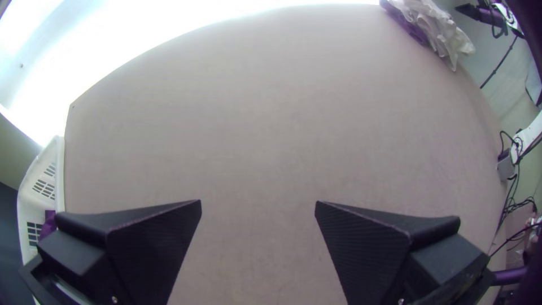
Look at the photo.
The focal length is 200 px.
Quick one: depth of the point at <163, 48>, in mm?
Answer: 330 millimetres, roughly.
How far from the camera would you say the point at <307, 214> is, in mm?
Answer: Somewhere near 201 millimetres.
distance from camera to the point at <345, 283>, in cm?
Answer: That's 7.1 centimetres.
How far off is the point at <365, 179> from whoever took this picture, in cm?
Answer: Roughly 21.3 centimetres.
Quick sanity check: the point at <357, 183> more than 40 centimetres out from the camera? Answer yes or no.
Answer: No
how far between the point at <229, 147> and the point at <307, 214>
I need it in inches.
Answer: Somewhere around 4.7 inches.
